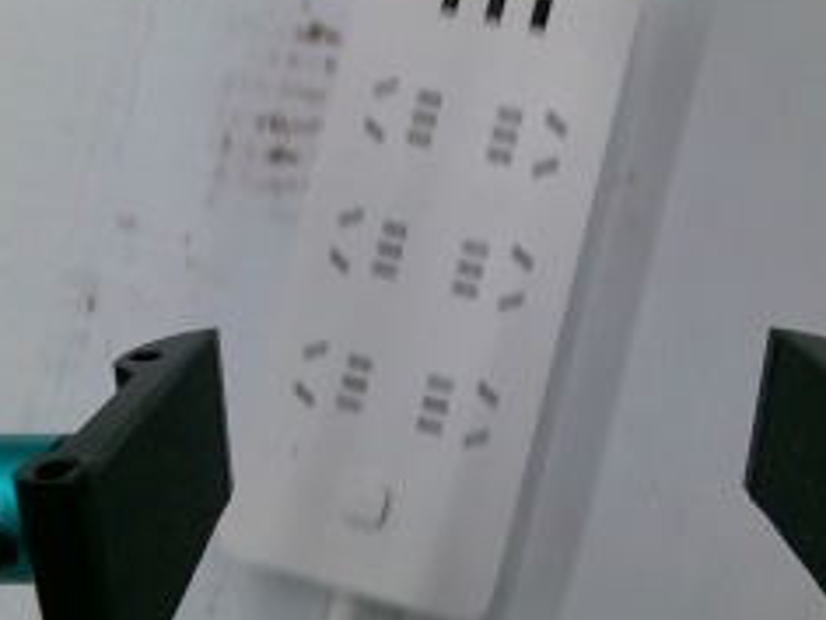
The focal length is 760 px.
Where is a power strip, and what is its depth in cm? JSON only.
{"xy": [383, 443], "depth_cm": 22.8}
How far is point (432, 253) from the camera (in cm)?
23.0
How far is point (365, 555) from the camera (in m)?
0.226
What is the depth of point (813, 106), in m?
0.249
